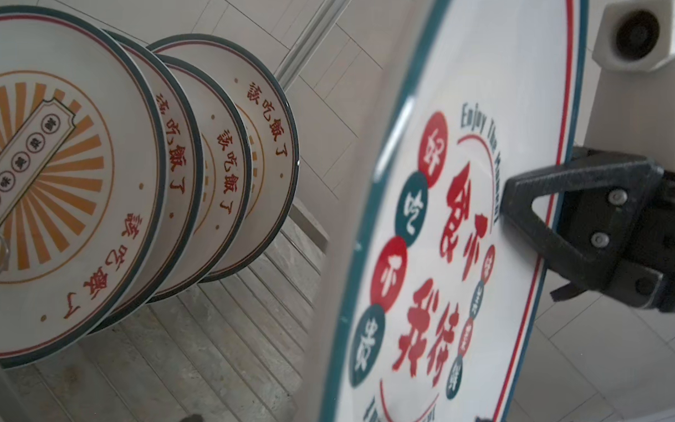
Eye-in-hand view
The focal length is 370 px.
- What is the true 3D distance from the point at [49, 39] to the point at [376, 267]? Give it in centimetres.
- Straight line: 24.0 centimetres.
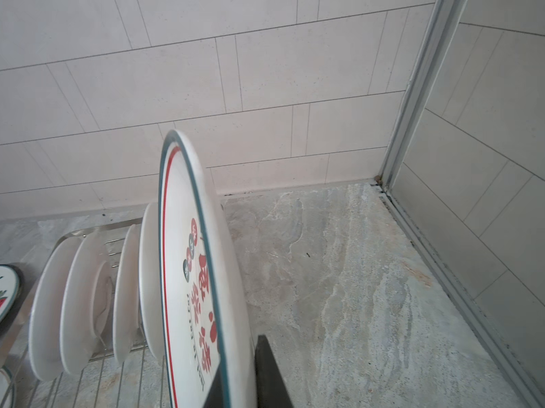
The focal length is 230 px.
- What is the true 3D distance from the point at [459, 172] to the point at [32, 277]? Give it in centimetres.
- Straight line: 89.3 centimetres.
